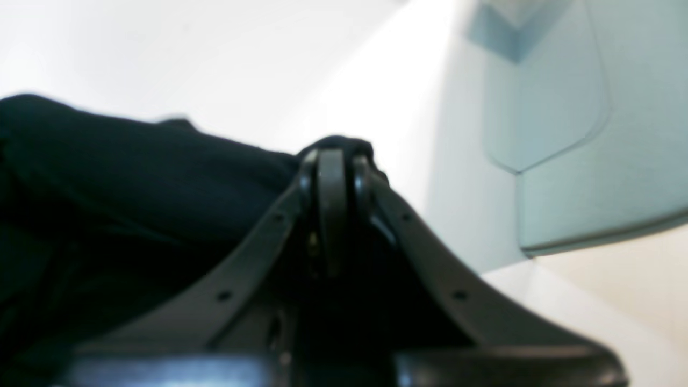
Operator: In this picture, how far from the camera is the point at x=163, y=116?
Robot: 23.8 centimeters
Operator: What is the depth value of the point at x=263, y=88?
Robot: 28.2 centimeters
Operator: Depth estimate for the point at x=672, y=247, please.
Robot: 45.8 centimeters
